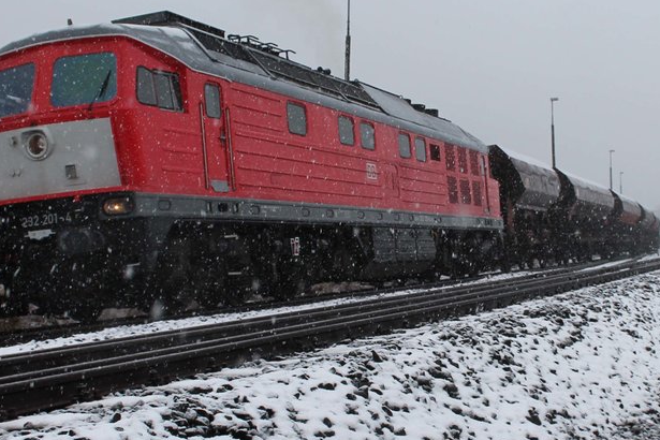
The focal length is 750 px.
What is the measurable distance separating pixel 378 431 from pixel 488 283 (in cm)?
1041

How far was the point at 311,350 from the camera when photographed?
262 inches

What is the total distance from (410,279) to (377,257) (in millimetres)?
5717

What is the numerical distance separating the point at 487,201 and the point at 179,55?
39.9ft

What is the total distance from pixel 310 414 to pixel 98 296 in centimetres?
623

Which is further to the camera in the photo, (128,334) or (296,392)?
(128,334)

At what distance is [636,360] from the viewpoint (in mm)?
8697

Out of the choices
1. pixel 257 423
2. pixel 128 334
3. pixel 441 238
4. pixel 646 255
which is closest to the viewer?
pixel 257 423

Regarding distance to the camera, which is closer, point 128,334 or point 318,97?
point 128,334

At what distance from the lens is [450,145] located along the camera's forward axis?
710 inches

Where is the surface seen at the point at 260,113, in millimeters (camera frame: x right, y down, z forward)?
(-974, -1556, 11178)

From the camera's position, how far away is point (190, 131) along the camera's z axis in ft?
33.0

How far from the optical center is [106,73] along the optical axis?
9619 millimetres

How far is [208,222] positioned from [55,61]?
274cm

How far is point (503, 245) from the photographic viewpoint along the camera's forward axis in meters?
22.8

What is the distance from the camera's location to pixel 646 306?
38.3 ft

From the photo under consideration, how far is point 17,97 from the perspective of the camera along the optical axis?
1032 centimetres

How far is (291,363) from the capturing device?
5.77 meters

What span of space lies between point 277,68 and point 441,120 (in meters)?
7.74

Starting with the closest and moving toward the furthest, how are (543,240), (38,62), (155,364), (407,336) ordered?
(155,364) < (407,336) < (38,62) < (543,240)

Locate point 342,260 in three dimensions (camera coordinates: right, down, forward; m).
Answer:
(0.27, 0.74, 13.85)

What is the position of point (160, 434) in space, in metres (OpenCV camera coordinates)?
(-0.83, 1.07, 3.91)

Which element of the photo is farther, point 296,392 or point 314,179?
point 314,179
